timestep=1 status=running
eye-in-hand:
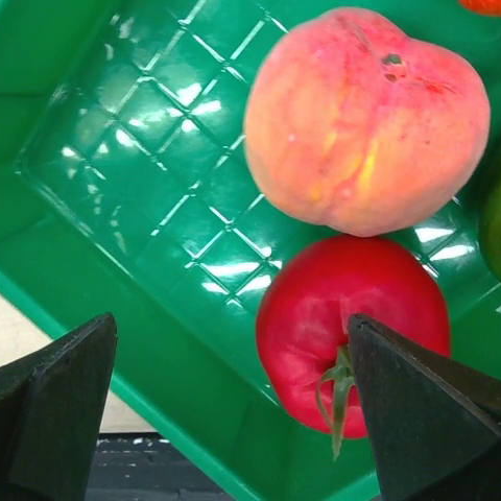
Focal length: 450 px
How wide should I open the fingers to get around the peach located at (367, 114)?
approx. 0.07 m
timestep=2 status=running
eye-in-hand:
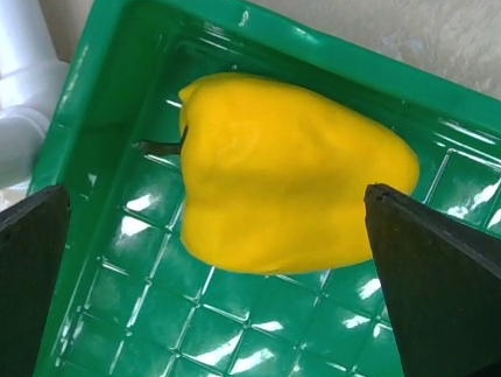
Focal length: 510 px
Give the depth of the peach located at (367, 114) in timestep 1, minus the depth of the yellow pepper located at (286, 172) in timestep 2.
-0.03 m
